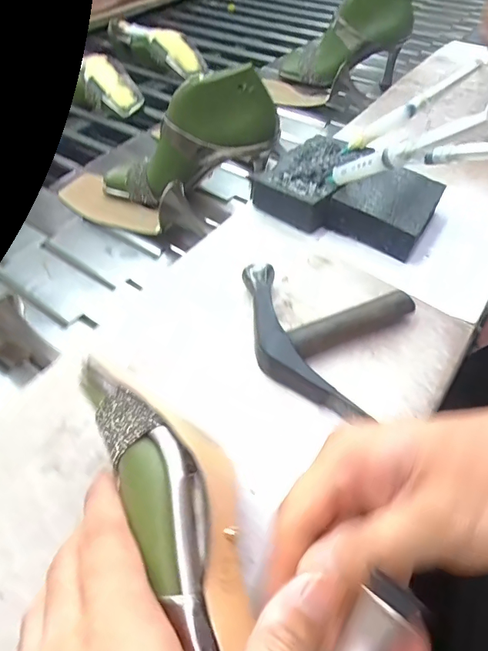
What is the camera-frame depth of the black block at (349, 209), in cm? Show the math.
Opposite edges: (251, 177), (415, 245)
Real size across the line of sight ≈ 18.1 cm
Size in the image = √((415 − 251)² + (245 − 177)²) = 178 px
Focal length ≈ 450 px
Distance from the camera = focal length × real size / size in the image = 450 × 18.1 / 178 = 45.8 cm
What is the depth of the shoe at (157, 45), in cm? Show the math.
Opposite edges: (107, 33), (206, 64)
Real size across the line of sight ≈ 20.2 cm
Size in the image = √((206 − 107)² + (64 − 33)²) = 104 px
Distance from the camera = focal length × real size / size in the image = 450 × 20.2 / 104 = 87.4 cm
